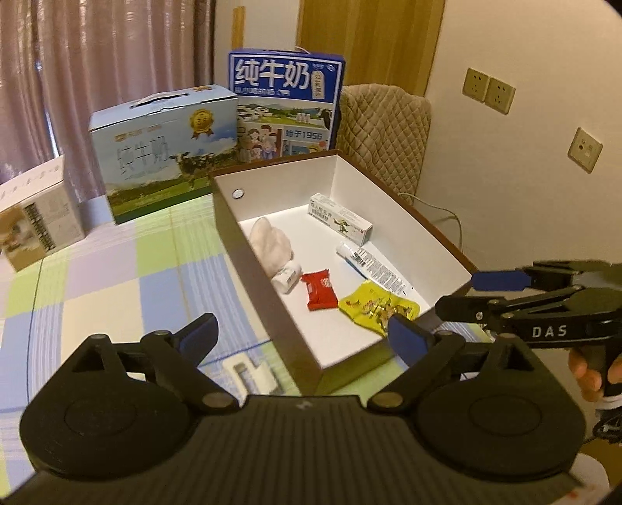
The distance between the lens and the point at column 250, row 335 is 36.4 centimetres.
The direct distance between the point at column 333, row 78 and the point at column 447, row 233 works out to 71.7 centimetres.
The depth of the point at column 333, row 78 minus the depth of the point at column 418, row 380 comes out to 42.2 centimetres.
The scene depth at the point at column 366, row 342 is 37.2 centimetres.
